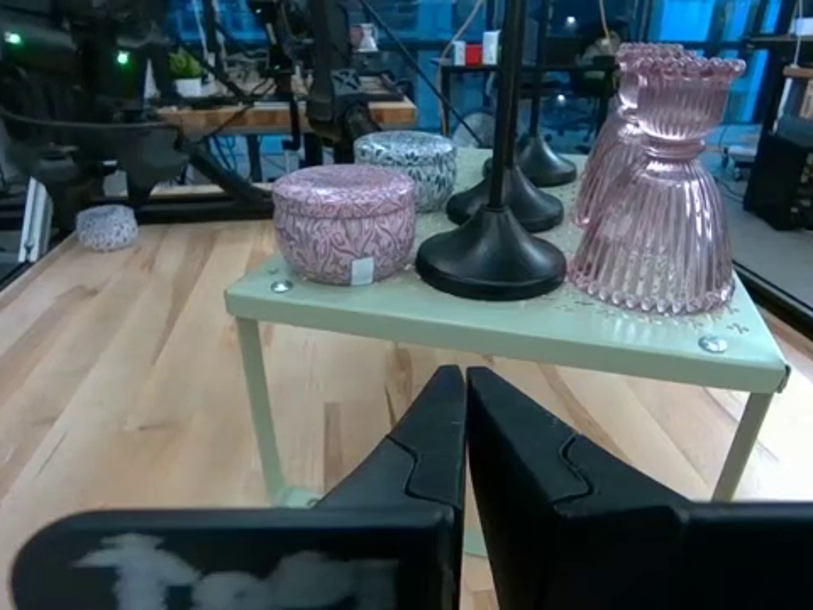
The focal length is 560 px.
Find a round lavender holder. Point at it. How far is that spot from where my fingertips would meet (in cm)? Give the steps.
Where the fingertips would meet: at (477, 399), depth ≈ 10.9 cm
Round lavender holder: at (344, 204), depth ≈ 21.6 cm
Forward = object depth − fingertip depth = 21.6 − 10.9 = 10.7 cm
Right of the fingertips ≈ -4.1 cm
Down from the fingertips ≈ -5.8 cm
Straight-line distance = √(forward² + right² + down²) = √(10.7² + (-4.1)² + (-5.8)²) = 12.8 cm
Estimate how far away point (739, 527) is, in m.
0.04
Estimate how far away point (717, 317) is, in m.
0.21
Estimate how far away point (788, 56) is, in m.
3.60
